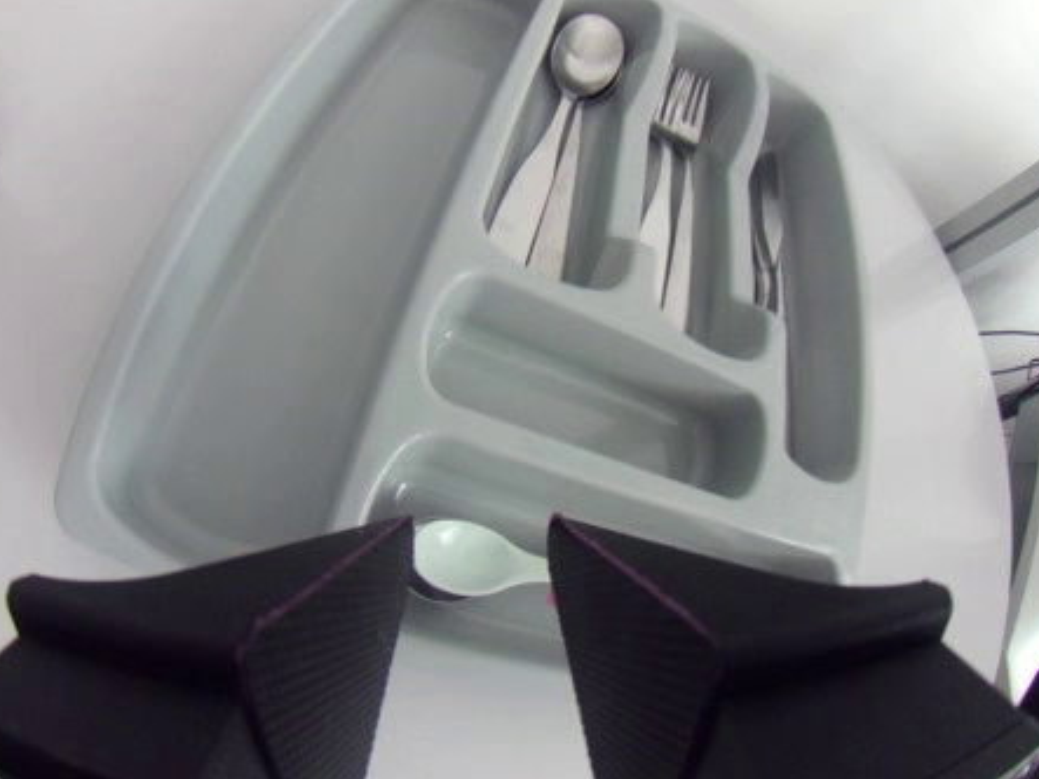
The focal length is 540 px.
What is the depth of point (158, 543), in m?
0.125
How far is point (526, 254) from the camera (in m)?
0.219
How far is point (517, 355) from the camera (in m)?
0.189
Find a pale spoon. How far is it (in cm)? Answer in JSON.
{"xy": [442, 552], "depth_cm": 16.4}
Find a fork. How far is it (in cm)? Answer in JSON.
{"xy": [681, 134], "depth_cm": 27.1}
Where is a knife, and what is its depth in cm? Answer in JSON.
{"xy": [768, 205], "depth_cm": 28.4}
